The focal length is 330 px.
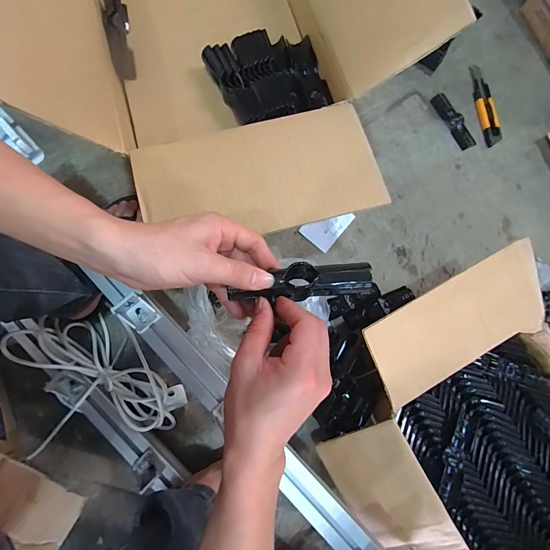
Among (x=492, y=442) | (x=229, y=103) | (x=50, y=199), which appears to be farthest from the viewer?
(x=492, y=442)

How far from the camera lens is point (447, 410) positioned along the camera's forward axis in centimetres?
51.9

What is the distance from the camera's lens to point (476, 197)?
0.671 m

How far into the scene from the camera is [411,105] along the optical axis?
71.6 centimetres

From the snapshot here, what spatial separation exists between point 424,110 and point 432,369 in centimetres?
56.0

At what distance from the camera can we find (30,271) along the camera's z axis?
1.211ft

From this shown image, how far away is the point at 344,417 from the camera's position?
1.782 ft

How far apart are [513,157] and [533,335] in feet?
1.285

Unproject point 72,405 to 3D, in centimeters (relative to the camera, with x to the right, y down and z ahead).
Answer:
(-32.1, 20.7, 52.8)

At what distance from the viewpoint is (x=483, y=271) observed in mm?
441

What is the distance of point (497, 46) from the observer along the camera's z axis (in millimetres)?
756

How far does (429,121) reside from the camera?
713 mm

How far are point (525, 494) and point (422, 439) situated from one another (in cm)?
16.6

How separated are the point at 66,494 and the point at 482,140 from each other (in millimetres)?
944

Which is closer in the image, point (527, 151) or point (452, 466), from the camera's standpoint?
point (452, 466)

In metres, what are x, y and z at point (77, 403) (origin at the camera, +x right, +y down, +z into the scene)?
(-0.314, 0.204, 0.529)

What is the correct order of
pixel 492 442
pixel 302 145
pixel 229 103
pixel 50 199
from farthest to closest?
pixel 492 442
pixel 229 103
pixel 302 145
pixel 50 199

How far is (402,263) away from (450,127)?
1.060 ft

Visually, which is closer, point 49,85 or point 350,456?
point 350,456

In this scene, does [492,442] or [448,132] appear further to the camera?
[448,132]

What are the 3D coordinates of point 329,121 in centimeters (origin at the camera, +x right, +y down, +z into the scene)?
(6.3, -18.0, 38.9)

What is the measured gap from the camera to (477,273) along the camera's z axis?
440mm

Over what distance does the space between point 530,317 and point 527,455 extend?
21.3 cm
